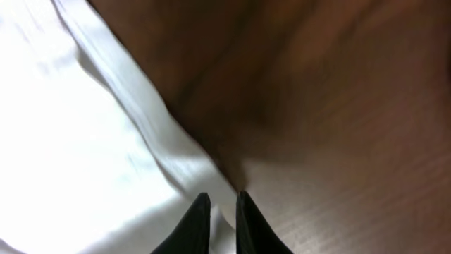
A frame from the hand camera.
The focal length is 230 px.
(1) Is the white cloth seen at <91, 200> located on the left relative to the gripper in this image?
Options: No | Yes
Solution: Yes
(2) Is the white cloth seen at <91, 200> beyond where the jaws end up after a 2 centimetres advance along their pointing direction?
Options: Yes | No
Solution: Yes
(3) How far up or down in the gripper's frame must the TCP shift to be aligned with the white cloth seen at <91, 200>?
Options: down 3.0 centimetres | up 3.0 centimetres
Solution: down 3.0 centimetres
